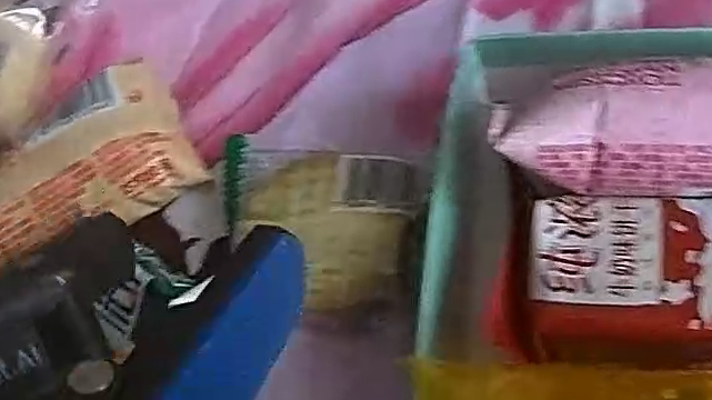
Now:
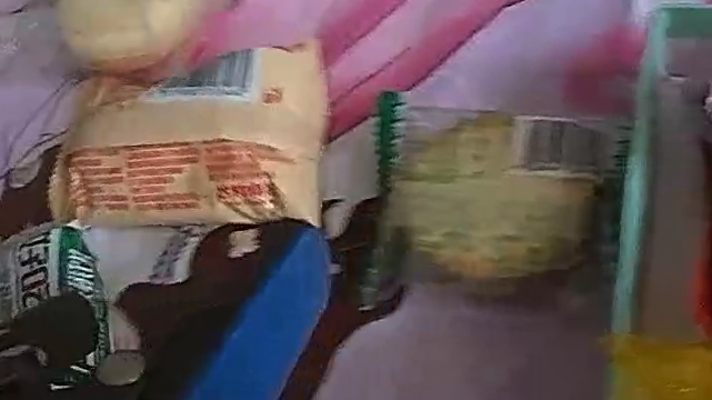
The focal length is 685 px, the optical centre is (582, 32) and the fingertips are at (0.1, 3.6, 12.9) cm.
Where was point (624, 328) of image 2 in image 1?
[426, 353]
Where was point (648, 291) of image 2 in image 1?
[461, 316]
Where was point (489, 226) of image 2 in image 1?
[314, 260]
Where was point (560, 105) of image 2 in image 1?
[391, 139]
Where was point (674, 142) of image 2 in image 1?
[486, 171]
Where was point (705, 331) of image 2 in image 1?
[508, 354]
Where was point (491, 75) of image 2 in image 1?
[331, 112]
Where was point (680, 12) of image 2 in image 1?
[490, 43]
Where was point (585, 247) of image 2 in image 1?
[399, 277]
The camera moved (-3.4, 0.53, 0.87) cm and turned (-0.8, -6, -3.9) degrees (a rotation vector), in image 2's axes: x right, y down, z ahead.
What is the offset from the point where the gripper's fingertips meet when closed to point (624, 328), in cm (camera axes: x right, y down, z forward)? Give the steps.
In image 1: (426, 353)
Lens distortion: too large to triangulate
Depth by eye: about 13.7 cm
Right of the camera: about 0.9 cm
Down from the camera: about 6.3 cm
Offset = (right, down, depth) - fingertips = (0.9, 6.3, 13.7) - (0.1, 3.6, 12.9) = (0.8, 2.7, 0.8) cm
Would the fingertips close on that exact spot? no
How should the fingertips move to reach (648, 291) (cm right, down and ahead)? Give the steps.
In image 1: (461, 316)
Lens distortion: too large to triangulate
Depth by eye: about 14.9 cm
Right of the camera: about 1.5 cm
Down from the camera: about 6.0 cm
Offset = (right, down, depth) - fingertips = (1.5, 6.0, 14.9) - (0.1, 3.6, 12.9) = (1.4, 2.4, 2.0) cm
Would the fingertips close on that exact spot? no
